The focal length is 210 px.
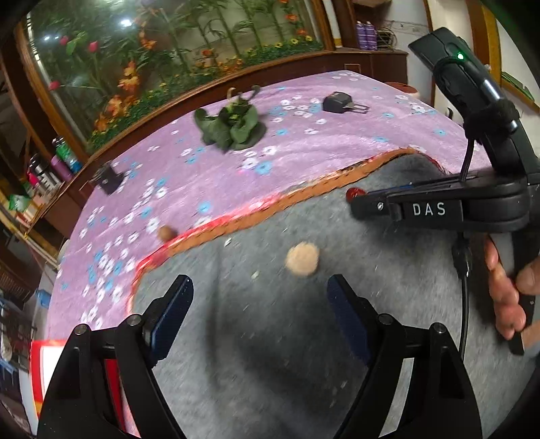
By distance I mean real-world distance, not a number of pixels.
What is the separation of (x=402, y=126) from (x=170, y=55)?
1252 millimetres

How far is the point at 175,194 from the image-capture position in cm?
29.4

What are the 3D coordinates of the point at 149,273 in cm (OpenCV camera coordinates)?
(-12.2, 5.7, 20.3)

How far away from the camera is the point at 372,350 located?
56 mm

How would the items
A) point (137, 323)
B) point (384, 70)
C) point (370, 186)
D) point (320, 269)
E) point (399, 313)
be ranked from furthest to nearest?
point (384, 70) → point (370, 186) → point (320, 269) → point (399, 313) → point (137, 323)

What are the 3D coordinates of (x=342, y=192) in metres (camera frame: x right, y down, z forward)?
(0.083, -0.029, 0.196)

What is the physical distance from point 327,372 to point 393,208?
112 mm

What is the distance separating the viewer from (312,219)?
7.42 inches

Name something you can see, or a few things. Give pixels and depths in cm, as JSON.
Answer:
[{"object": "black clip", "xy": [339, 103], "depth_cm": 30.4}, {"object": "small brown nut", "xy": [167, 232], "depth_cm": 22.5}, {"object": "purple cloth", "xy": [203, 176], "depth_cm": 30.2}, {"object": "small black block", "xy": [108, 179], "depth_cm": 38.8}]

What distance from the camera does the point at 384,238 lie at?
0.513ft

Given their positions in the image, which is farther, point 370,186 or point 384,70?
point 384,70

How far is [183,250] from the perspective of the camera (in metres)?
0.205

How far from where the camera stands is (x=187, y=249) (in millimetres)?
205

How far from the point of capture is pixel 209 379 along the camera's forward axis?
0.404 ft

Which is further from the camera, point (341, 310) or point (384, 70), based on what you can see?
point (384, 70)

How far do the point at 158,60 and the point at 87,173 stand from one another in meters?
0.868

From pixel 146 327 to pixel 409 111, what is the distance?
44.1 cm

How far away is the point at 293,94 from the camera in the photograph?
0.407 meters
